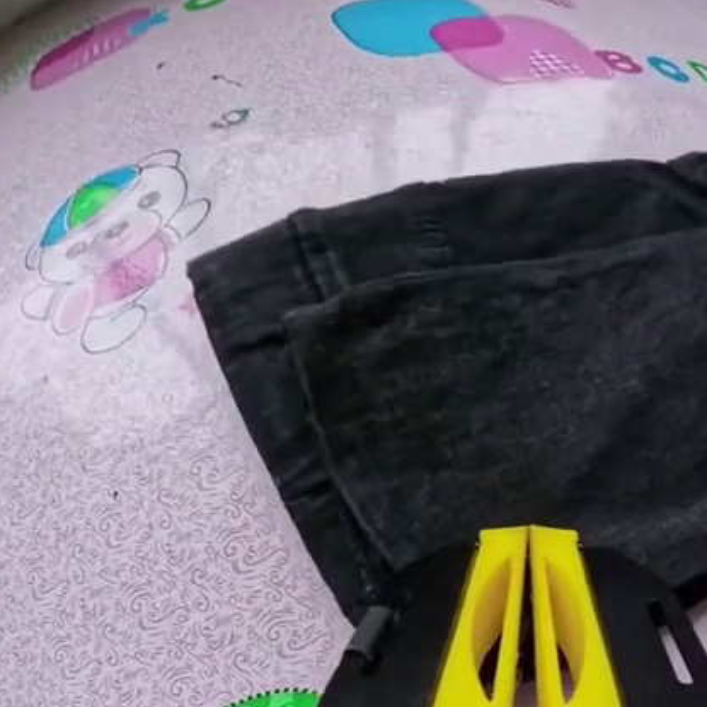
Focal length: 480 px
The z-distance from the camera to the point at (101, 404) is 255 mm.
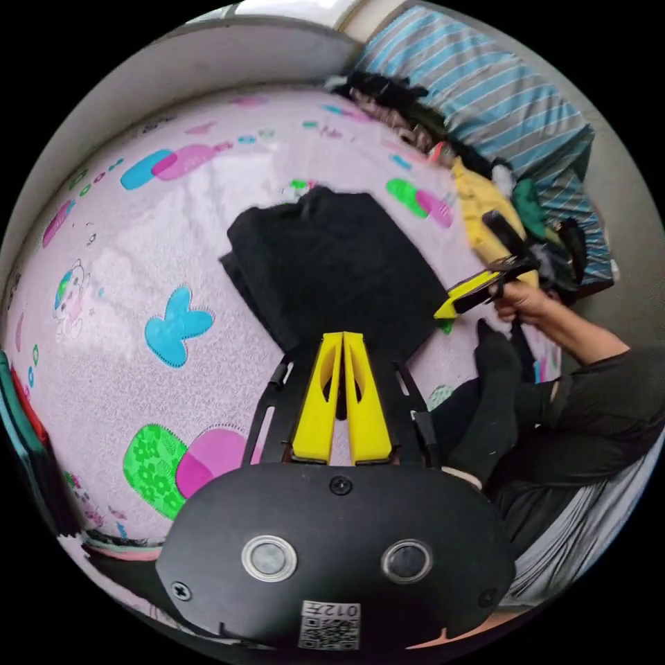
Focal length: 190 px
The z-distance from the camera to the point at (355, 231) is 268 mm.
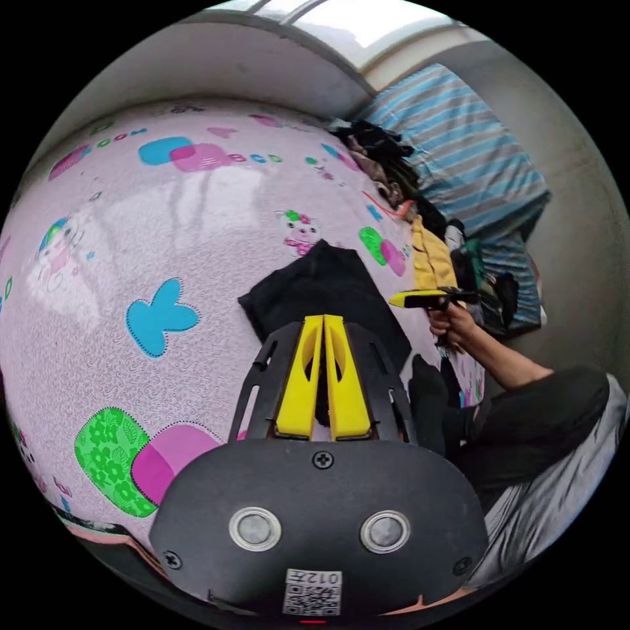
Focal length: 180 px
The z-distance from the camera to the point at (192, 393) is 191 mm.
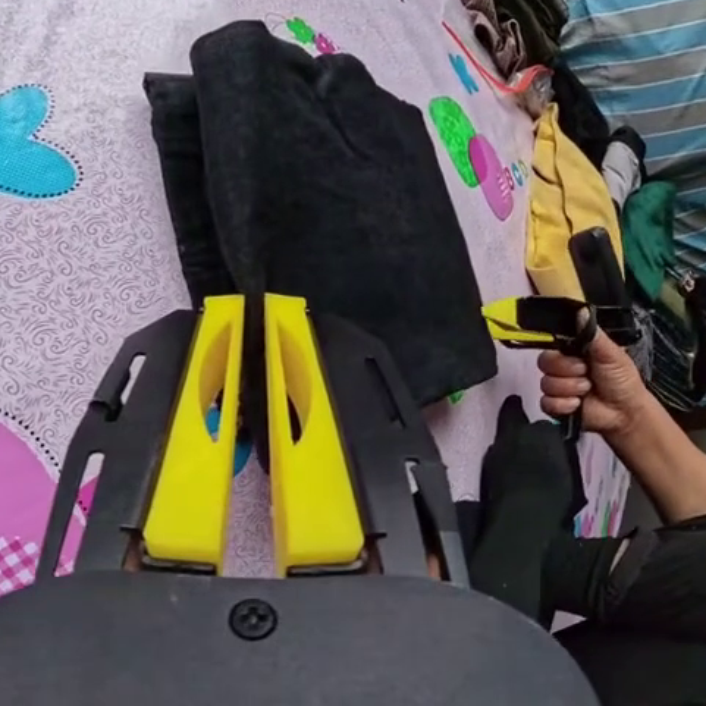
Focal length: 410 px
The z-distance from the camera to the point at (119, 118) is 203 mm.
